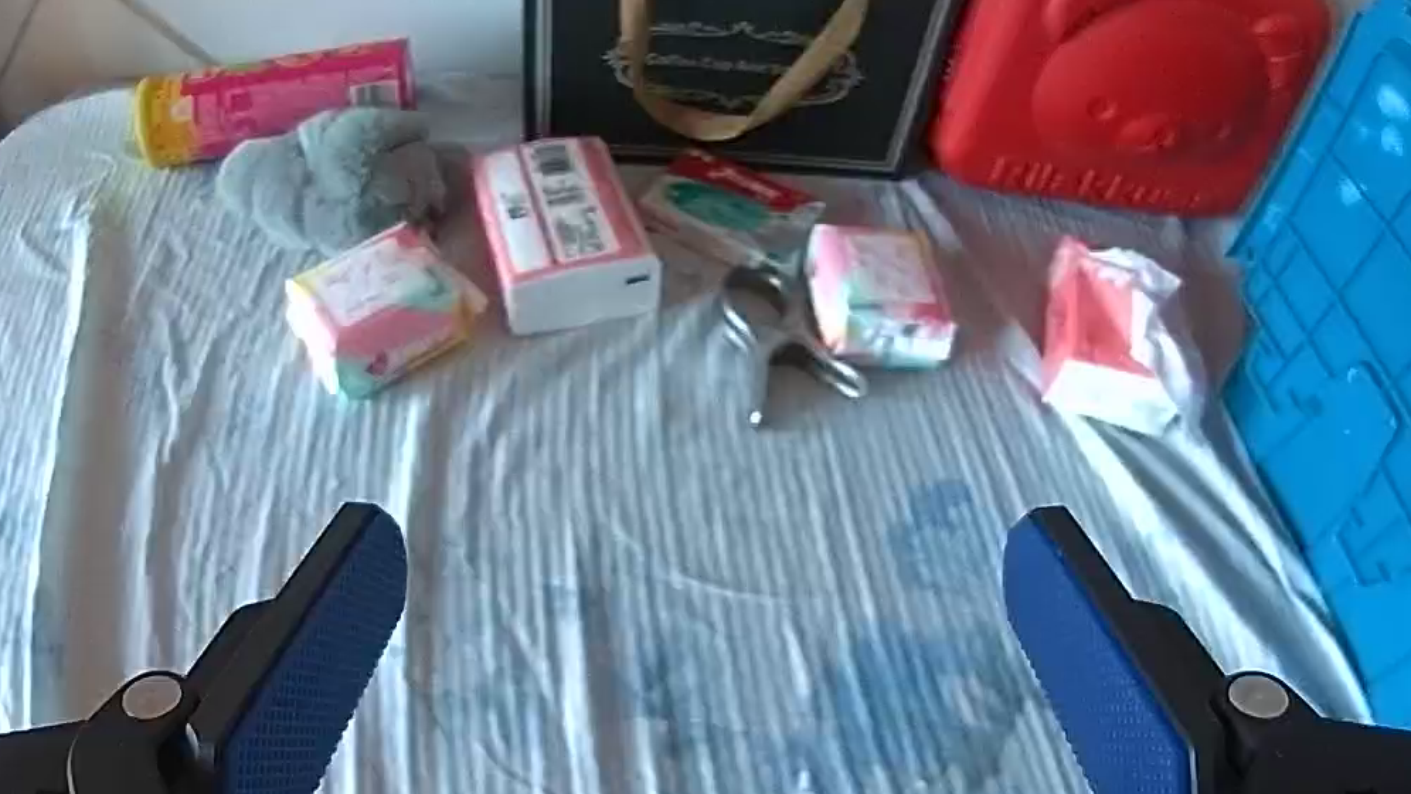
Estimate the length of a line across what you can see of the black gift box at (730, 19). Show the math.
Physical size ≈ 27.6 cm
Opposite edges: (525, 3), (951, 37)
Apparent size = √((951 - 525)² + (37 - 3)²) = 427 px
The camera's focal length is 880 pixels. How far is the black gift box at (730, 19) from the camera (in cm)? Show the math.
Depth = focal length × physical size / apparent size = 880 × 27.6 / 427 = 56.9 cm
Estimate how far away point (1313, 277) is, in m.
0.396
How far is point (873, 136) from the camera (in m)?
0.612
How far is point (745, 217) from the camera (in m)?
0.569
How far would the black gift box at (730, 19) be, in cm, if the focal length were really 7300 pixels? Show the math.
Depth = focal length × physical size / apparent size = 7300 × 27.6 / 427 = 471.9 cm
